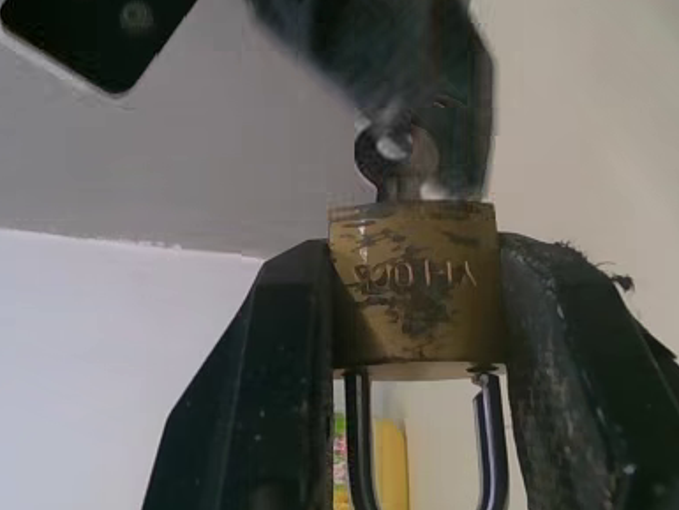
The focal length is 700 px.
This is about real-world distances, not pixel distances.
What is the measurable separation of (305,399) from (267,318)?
0.042ft

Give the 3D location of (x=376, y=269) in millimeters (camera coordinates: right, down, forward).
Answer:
(5, 2, 93)

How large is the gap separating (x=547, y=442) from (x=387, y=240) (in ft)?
0.107

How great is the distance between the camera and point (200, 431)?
6.7 centimetres

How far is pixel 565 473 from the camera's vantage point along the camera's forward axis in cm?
7.1

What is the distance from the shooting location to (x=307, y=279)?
0.083 metres

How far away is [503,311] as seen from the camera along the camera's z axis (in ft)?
0.306

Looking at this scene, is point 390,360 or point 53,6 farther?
point 53,6

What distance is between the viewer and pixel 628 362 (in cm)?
6.7

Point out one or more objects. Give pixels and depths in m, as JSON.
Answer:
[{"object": "brass padlock", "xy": [411, 283], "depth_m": 0.091}]

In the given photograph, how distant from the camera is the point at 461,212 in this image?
9.5cm

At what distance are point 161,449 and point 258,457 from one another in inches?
0.40

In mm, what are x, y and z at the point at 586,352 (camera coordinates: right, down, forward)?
(24, 9, 68)

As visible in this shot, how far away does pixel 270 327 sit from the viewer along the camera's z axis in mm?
75

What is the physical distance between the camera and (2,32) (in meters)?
0.159

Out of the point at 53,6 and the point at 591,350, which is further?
the point at 53,6

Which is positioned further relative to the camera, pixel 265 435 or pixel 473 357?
pixel 473 357

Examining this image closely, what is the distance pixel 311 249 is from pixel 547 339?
3.4cm
